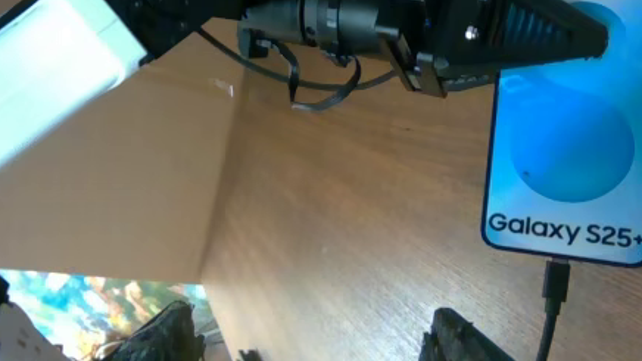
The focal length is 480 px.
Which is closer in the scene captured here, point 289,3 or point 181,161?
point 289,3

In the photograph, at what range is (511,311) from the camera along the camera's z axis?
0.966 ft

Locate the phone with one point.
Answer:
(577, 111)

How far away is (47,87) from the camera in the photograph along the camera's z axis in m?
0.238

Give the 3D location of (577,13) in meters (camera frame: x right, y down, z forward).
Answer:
(0.126, -0.081, 0.229)

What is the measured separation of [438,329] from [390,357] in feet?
1.062

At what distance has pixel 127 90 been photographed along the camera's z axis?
0.833m

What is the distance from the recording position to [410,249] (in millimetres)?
388

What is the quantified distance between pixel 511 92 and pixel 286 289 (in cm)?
39.3

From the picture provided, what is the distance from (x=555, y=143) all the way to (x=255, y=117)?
1.938ft

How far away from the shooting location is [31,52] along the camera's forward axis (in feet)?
0.756

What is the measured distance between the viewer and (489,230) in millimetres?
274

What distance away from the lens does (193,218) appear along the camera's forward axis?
0.931 m

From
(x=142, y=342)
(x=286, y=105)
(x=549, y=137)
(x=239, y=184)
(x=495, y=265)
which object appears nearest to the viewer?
(x=142, y=342)

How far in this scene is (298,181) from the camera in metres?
0.600

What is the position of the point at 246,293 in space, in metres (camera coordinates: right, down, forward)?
(-0.109, 0.165, 0.708)

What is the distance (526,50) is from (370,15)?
0.265 ft

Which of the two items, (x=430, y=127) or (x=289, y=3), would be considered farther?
(x=430, y=127)
